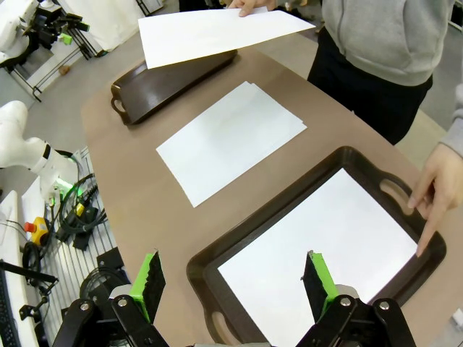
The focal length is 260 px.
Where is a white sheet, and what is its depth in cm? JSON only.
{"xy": [247, 126], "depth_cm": 58.8}
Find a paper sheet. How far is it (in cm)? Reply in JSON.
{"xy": [340, 222], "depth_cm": 42.6}
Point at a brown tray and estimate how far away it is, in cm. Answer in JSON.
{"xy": [213, 290], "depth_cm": 43.4}
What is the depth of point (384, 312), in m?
0.08
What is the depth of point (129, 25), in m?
3.08
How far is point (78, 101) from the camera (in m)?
2.65
